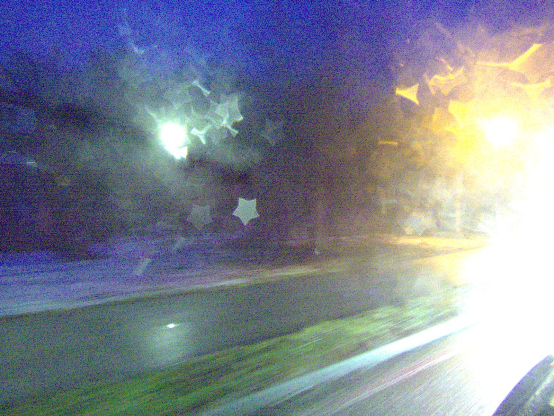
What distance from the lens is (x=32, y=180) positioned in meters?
17.2

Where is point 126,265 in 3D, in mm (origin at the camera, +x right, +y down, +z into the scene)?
(-4044, 1496, 9063)

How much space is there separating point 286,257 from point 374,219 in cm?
1046

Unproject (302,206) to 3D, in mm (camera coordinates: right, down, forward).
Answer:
(1383, -109, 19233)

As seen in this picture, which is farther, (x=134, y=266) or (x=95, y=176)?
(x=95, y=176)

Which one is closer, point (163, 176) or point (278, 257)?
point (278, 257)

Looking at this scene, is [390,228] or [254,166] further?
[254,166]

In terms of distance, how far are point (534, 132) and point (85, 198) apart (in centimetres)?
2355

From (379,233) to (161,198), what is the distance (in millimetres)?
11272

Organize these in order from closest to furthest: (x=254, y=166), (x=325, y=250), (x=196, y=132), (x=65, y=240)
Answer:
(x=325, y=250)
(x=65, y=240)
(x=254, y=166)
(x=196, y=132)

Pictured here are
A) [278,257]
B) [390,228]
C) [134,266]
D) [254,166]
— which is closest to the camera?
[134,266]

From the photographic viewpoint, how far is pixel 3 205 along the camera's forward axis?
16227mm

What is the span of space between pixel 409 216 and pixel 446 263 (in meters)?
14.1

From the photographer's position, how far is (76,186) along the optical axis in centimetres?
1738

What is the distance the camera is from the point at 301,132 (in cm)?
1202

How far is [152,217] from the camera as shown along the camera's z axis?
16389mm

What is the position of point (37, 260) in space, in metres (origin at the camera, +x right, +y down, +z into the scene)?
(-8.50, 1.78, 11.79)

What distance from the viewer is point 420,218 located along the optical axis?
72.3 ft

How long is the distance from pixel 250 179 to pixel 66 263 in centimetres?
1111

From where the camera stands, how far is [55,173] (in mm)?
18146

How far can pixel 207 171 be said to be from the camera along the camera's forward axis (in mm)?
19682

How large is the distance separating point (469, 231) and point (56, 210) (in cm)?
2204

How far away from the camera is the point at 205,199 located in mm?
17426
